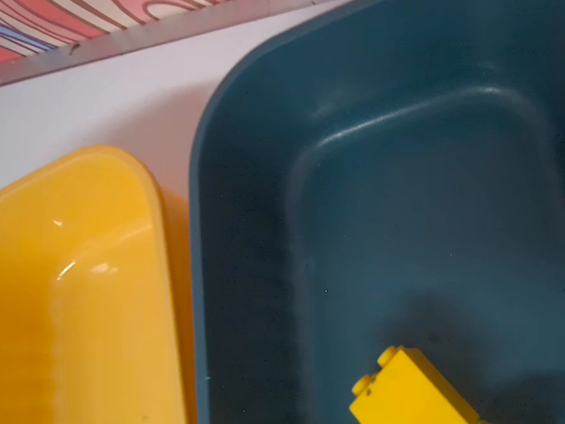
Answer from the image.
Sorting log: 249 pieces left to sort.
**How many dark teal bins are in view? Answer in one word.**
One

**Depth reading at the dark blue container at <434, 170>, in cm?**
20.3 cm

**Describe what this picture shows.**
A yellow toy brick lies in a dark teal plastic bin, with part of a yellow-orange bin beside it on a white surface.

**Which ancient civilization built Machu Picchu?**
The Inca

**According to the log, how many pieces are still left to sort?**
249 pieces

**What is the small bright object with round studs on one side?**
A toy building brick

